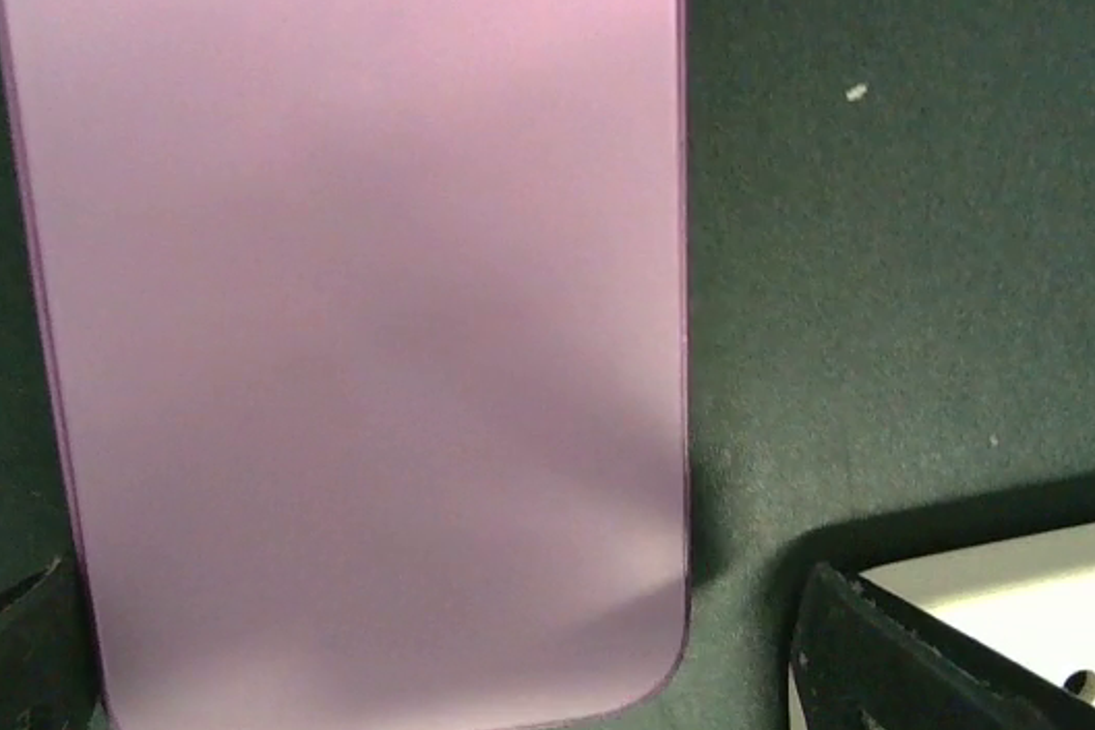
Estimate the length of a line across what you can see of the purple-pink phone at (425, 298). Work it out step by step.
Real size ~ 7.0 cm
Edges: (40, 304), (684, 295)
Size in pixels = sqrt((684 - 40)**2 + (304 - 295)**2) = 644 px
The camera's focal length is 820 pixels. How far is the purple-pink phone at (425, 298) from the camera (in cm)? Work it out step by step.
Depth = focal length * real size / size in pixels = 820 * 7.0 / 644 = 8.9 cm
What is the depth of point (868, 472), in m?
0.109
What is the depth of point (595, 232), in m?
0.090
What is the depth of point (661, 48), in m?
0.088
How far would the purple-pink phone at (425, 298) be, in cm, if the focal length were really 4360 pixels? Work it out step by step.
Depth = focal length * real size / size in pixels = 4360 * 7.0 / 644 = 47.4 cm
